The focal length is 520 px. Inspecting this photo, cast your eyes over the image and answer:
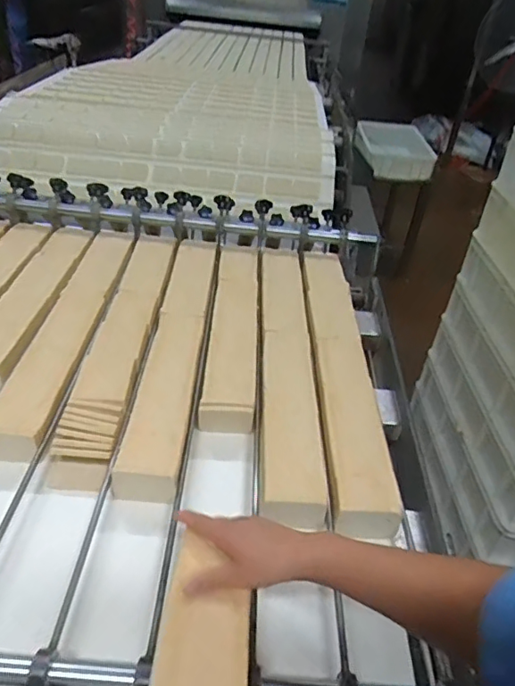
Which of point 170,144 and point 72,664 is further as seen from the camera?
point 170,144

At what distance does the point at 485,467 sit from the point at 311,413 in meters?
0.738

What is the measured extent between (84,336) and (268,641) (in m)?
0.522

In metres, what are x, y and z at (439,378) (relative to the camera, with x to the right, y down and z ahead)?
(0.547, 0.107, 1.568)

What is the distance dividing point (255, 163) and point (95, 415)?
3.624 feet

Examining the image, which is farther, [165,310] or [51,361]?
[165,310]

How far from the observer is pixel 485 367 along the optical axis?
1319 mm

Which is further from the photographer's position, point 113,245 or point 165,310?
point 113,245

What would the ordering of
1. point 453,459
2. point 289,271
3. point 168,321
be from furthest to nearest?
point 453,459 > point 289,271 > point 168,321

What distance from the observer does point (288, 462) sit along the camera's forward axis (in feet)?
2.199

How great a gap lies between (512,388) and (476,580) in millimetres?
863

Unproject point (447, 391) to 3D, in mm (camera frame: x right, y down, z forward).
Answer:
(554, 140, 1520)

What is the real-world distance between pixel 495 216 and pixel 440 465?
688 millimetres

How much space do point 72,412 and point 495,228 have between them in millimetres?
1078

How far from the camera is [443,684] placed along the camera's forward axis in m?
0.478

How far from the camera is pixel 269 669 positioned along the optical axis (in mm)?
531

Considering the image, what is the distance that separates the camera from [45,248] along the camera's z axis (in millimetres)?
1038

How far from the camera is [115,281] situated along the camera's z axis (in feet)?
3.214

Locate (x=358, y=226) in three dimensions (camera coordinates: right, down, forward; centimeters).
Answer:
(32.3, -37.5, 167.2)

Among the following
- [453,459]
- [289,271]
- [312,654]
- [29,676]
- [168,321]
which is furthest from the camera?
[453,459]

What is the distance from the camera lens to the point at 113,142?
1603mm

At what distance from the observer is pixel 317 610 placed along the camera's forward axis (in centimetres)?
56.3

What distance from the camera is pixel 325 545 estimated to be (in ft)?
1.549
